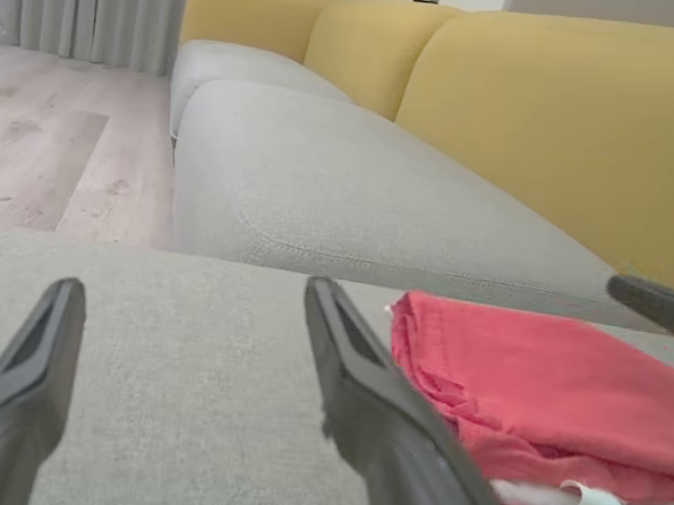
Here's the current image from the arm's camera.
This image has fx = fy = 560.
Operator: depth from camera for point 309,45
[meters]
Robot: About 2.699 meters
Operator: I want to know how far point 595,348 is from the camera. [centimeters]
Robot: About 33.5 centimeters
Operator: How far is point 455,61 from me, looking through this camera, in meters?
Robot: About 1.476 meters
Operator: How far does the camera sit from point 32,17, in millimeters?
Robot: About 3019 millimeters
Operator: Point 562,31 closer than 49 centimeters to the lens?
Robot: No
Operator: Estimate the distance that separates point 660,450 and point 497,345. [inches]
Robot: About 3.1 inches
